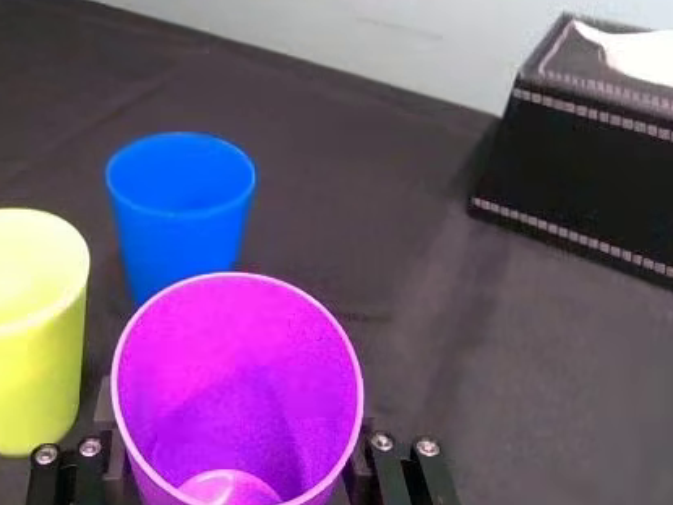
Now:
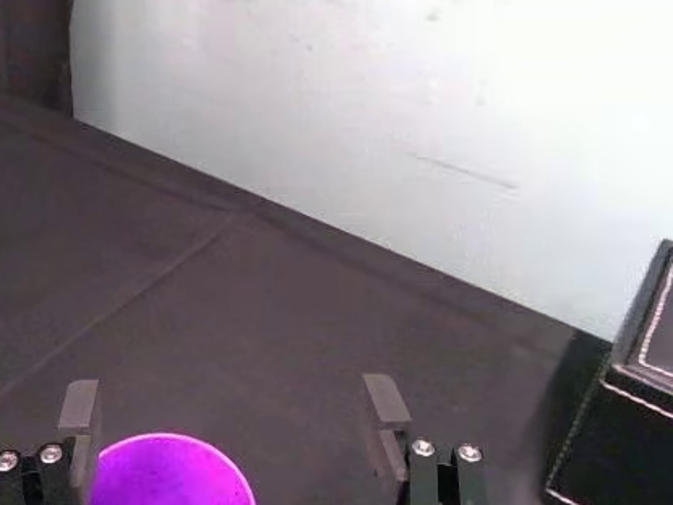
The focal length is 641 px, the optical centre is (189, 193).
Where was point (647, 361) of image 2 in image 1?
[545, 71]
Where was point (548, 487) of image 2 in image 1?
[473, 198]
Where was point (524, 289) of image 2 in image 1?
hidden
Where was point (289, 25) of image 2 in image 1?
out of view
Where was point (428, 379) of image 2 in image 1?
[379, 148]
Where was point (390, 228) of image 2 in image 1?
hidden
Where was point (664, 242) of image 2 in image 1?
[562, 14]
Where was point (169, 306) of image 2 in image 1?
[156, 110]
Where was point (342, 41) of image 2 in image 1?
out of view
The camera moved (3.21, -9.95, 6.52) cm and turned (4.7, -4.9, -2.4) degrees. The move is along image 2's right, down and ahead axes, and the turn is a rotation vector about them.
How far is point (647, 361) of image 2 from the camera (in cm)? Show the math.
Same point in image 1: (545, 71)
Lens distortion: small
Without the rotation = (545, 71) rotated by (-4.7, 4.9, 2.4) degrees = (620, 136)
Shift in y = 136 - 361 = -225 px
Pixels from centre = 136 - 193 = -57 px
Depth = (focal length × move down - pixels from centre × move ahead) / shift = (641 × (-9.95) - (-57) × 6.52) / (-225) = (-6377.95 - (-371.64)) / (-225) = -6006.31 / (-225) = 26.7 cm
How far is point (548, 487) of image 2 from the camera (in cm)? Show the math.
Same point in image 1: (473, 198)
Lens distortion: small
Without the rotation = (473, 198) rotated by (-4.7, 4.9, 2.4) degrees = (541, 266)
Shift in y = 266 - 487 = -221 px
Pixels from centre = 266 - 193 = 73 px
Depth = (focal length × move down - pixels from centre × move ahead) / shift = (641 × (-9.95) - 73 × 6.52) / (-221) = (-6377.95 - 475.96) / (-221) = -6853.91 / (-221) = 31.0 cm
